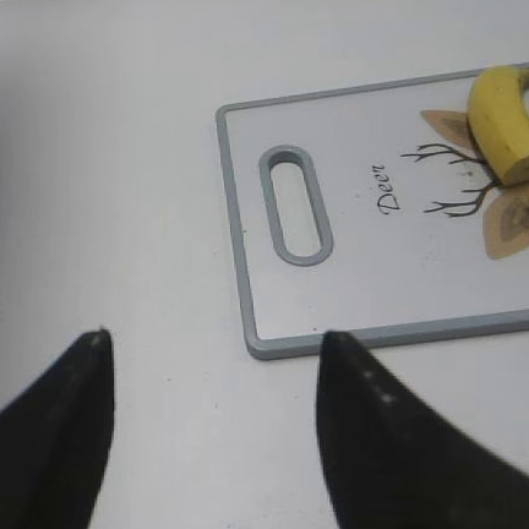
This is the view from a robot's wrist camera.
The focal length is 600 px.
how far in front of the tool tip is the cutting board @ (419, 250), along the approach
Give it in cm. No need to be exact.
About 26 cm along the axis.

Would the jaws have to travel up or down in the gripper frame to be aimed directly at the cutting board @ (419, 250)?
Move the gripper down.

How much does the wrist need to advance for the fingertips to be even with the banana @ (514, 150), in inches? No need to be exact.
That'd be 11 in.

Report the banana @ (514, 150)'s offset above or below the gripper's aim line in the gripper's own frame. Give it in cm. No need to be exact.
The gripper should go 3 cm down.

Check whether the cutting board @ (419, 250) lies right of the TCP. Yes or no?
yes

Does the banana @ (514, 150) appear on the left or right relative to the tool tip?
Right, I think.

